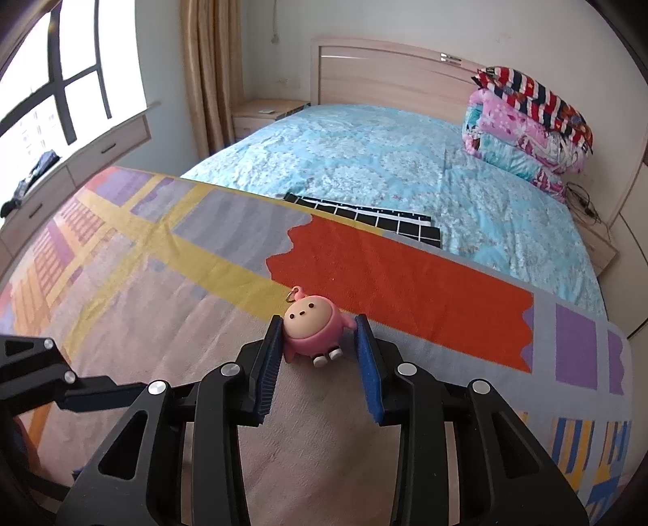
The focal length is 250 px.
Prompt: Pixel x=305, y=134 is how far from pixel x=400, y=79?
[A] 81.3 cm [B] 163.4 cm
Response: [A] 81.3 cm

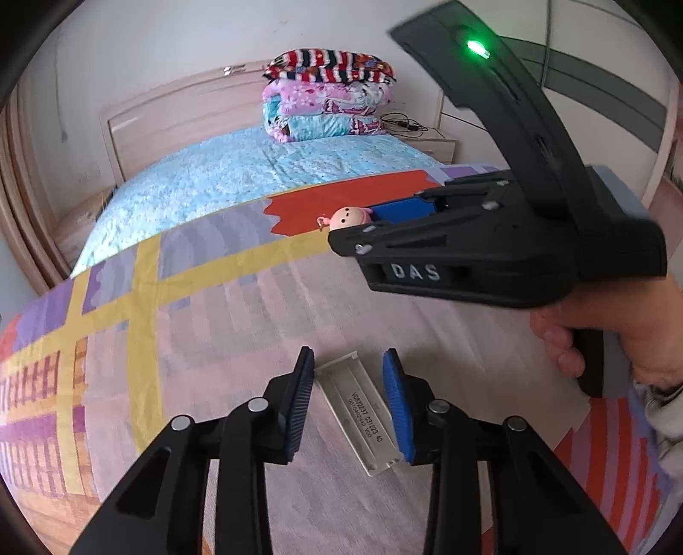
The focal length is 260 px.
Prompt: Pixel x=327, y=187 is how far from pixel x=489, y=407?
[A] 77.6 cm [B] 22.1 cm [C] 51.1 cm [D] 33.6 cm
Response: [B] 22.1 cm

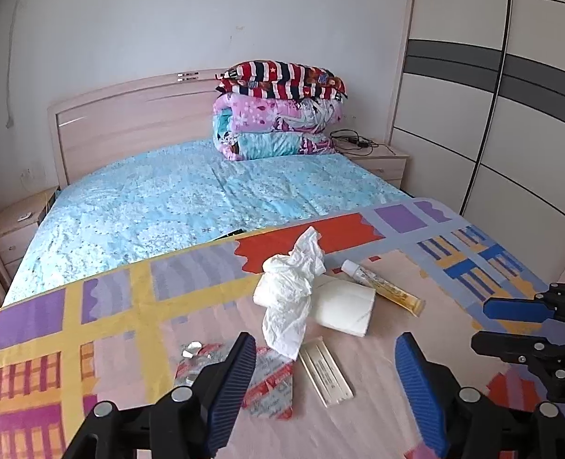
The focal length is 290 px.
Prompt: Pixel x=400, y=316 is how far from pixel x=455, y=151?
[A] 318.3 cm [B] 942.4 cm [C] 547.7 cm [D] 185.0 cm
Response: [D] 185.0 cm

